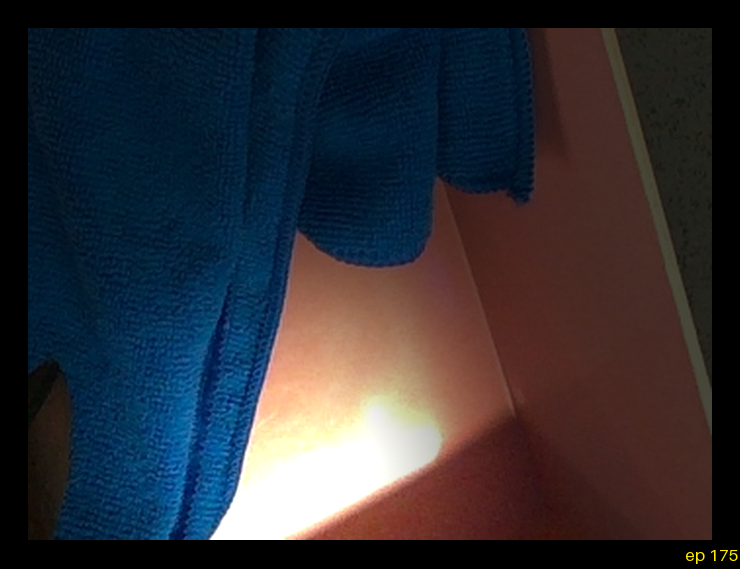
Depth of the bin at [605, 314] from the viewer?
23.0cm
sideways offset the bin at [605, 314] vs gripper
7.8cm to the right
